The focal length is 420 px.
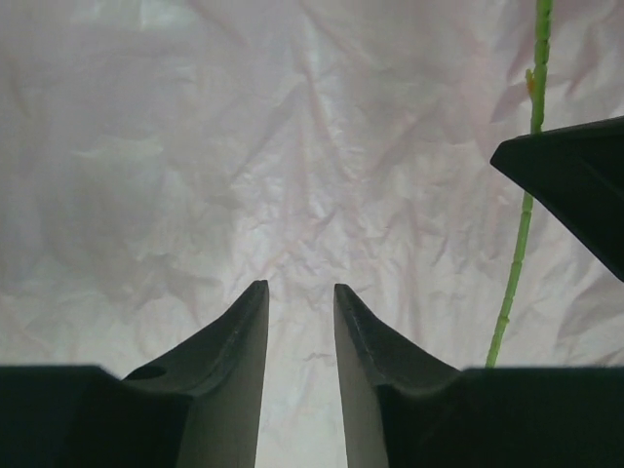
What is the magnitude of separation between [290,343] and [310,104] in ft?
0.449

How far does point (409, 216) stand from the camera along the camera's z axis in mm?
274

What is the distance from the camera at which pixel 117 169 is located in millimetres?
183

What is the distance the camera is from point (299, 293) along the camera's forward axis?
24.3 centimetres

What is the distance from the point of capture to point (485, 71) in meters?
0.292

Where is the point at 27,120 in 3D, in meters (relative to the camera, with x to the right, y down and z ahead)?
(-0.114, -0.046, 0.166)

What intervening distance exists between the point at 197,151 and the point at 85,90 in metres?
0.053

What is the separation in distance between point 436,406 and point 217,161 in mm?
183

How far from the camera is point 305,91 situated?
9.03 inches

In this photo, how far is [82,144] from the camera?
17.6 cm

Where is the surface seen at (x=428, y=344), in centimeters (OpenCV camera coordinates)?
(8.2, 7.8, 29.6)

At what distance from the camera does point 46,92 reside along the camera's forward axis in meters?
0.171

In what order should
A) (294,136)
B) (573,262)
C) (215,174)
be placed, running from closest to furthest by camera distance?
(215,174) → (294,136) → (573,262)

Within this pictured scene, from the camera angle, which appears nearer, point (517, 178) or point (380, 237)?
point (517, 178)

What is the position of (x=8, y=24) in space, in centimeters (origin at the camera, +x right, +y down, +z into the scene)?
(-12.3, -8.5, 16.8)

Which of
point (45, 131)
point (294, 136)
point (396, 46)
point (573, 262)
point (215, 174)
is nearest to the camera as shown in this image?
point (45, 131)

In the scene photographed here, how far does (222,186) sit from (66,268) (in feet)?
0.257

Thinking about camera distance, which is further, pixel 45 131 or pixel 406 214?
pixel 406 214

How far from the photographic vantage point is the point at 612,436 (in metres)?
0.030

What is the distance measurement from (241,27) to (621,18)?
9.20 inches

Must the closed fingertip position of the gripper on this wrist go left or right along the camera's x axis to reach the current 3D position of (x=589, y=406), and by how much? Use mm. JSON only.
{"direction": "right", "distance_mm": 24}

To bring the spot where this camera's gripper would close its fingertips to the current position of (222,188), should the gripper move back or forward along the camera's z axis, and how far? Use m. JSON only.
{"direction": "forward", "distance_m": 0.061}

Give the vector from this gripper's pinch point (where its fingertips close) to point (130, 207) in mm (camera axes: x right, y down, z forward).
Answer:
(-78, -32, 37)

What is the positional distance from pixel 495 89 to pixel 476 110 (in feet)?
0.081

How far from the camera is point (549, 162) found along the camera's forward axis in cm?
17.6

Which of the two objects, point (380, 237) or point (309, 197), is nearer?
point (309, 197)

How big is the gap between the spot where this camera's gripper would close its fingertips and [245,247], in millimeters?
79
